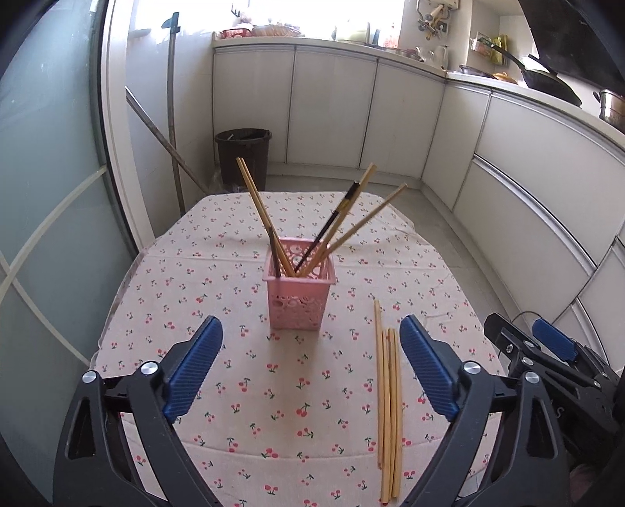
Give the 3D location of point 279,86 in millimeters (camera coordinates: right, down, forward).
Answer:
(-156, -808, 946)

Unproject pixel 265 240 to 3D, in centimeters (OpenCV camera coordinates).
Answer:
(-8.6, -2.6, 44.1)

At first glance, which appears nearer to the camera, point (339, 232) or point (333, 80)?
point (339, 232)

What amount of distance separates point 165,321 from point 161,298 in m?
0.05

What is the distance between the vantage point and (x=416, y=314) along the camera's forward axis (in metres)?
0.35

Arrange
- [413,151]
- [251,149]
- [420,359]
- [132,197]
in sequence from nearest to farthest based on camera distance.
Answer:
[420,359] → [132,197] → [251,149] → [413,151]

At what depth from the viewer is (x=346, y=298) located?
367 millimetres

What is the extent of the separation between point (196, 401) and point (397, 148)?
4.517 ft

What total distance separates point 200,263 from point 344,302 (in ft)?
0.83

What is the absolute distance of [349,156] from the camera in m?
1.22

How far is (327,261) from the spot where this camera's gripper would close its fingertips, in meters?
0.16

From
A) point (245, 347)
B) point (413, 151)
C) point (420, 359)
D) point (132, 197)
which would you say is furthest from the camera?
point (413, 151)

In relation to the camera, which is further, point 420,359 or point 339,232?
point 339,232

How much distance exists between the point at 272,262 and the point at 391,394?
0.22 meters

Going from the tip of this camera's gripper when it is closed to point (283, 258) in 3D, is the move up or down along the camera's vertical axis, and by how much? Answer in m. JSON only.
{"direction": "up", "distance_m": 0.030}

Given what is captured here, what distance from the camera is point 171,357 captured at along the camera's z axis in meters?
0.07

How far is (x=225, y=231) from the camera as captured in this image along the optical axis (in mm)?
455

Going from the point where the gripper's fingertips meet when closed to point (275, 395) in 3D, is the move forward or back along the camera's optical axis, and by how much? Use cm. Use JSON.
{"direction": "forward", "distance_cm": 11.3}

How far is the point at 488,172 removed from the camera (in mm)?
747

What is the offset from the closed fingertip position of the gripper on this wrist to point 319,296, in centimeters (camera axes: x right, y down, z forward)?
(0.8, 1.3, 14.0)

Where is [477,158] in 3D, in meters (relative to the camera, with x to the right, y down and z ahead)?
(0.713, -0.416, 0.800)

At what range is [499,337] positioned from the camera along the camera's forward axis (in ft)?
0.37

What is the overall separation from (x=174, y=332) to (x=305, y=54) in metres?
1.20

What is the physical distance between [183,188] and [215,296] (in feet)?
2.27

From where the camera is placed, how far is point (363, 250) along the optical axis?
450 millimetres

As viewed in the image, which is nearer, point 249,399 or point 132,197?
point 249,399

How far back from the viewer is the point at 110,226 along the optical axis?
0.33m
